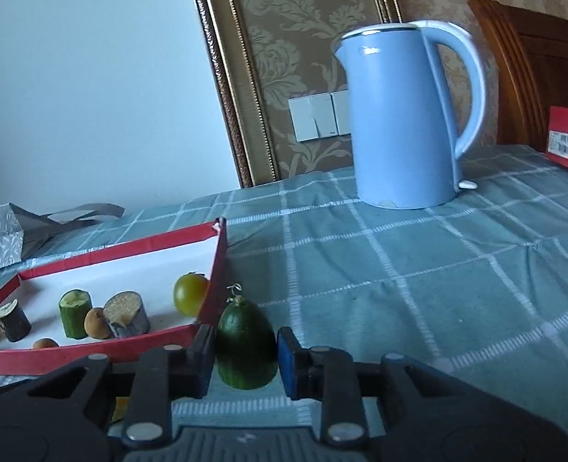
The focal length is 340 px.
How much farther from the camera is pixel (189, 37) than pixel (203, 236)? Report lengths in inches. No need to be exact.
Along the optical axis, pixel (189, 37) lies beyond pixel (203, 236) by 11 inches.
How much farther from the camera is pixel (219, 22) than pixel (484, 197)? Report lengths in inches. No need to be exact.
Along the optical axis, pixel (219, 22) lies beyond pixel (484, 197) by 7 inches.
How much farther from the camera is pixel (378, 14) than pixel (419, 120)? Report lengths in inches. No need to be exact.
Along the optical axis, pixel (378, 14) lies beyond pixel (419, 120) by 9 inches.
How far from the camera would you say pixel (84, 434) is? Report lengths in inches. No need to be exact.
The camera is separated from pixel (84, 434) by 2 inches.
